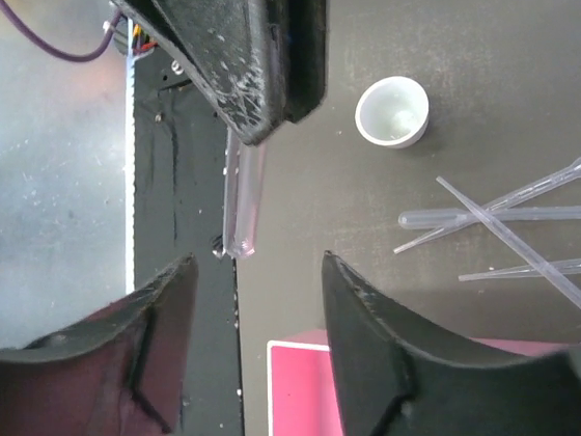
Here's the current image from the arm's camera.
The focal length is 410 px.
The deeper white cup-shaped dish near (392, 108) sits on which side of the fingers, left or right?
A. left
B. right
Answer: B.
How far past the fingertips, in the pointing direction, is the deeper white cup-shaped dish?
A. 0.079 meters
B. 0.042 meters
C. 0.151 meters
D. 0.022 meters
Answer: C.
